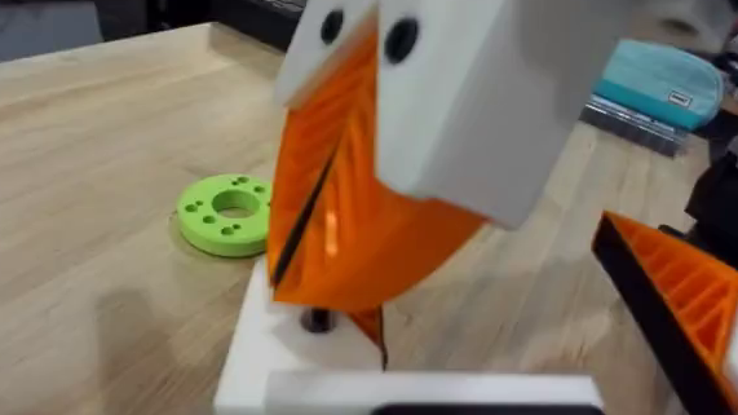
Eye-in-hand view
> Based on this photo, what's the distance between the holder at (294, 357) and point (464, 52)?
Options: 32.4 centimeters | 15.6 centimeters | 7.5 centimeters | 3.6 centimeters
7.5 centimeters
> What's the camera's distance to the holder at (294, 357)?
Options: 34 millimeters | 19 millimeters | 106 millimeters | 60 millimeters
106 millimeters
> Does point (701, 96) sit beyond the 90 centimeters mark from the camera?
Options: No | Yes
No
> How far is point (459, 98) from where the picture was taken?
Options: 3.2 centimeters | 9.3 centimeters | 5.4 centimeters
9.3 centimeters
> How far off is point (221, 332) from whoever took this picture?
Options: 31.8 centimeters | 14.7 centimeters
31.8 centimeters
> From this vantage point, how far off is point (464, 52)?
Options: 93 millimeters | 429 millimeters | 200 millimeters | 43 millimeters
93 millimeters
